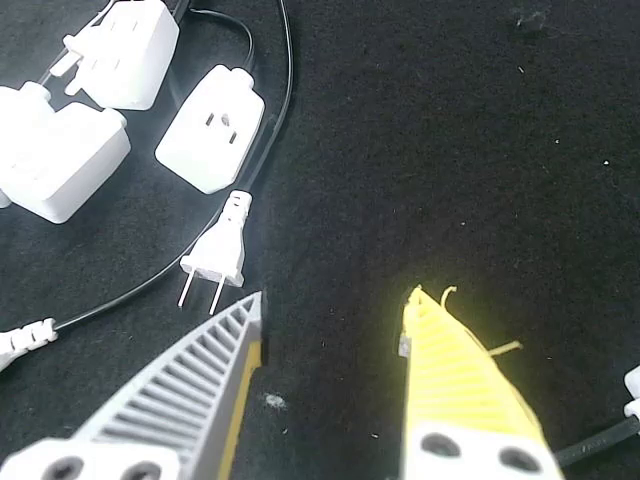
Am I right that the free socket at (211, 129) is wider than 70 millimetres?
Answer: Nope
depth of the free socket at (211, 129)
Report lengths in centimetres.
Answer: 18.4 centimetres
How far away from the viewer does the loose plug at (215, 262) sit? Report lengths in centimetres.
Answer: 17.3 centimetres
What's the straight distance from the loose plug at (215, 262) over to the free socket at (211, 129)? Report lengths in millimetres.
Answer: 54 millimetres
